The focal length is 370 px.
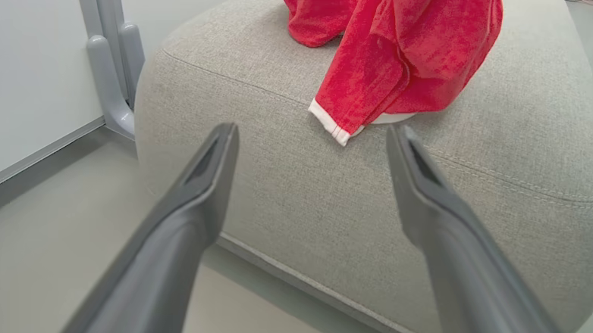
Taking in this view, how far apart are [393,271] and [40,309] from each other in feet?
1.52

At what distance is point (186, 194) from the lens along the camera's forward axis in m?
0.08

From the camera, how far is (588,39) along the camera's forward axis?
1.51m

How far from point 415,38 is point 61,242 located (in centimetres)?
58.7

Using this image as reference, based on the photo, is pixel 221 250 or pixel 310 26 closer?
pixel 310 26

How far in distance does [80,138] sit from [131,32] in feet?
0.81

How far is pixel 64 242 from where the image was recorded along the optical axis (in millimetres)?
582

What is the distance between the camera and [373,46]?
0.965 feet

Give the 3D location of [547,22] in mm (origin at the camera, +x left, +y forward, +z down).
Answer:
(-400, 552, -228)

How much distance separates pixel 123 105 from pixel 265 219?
1.453 ft

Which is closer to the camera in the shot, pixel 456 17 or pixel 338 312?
pixel 456 17

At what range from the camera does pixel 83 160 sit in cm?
71.1

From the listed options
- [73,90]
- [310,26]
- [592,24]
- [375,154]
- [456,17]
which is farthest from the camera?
[592,24]

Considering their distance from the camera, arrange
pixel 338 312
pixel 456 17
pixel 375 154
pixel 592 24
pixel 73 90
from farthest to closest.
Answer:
1. pixel 592 24
2. pixel 73 90
3. pixel 338 312
4. pixel 375 154
5. pixel 456 17

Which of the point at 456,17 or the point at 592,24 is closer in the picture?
the point at 456,17

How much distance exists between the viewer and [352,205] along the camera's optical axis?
356 millimetres

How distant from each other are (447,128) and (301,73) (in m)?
0.15

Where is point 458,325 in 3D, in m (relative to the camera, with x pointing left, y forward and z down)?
(-0.028, 0.068, 0.027)

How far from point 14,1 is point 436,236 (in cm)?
63.3

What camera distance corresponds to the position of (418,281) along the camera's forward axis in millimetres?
367

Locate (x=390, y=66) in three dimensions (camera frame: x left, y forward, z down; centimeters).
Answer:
(-7.8, 29.8, -8.2)

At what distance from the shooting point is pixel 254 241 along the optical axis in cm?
46.5

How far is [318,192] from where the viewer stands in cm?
36.7
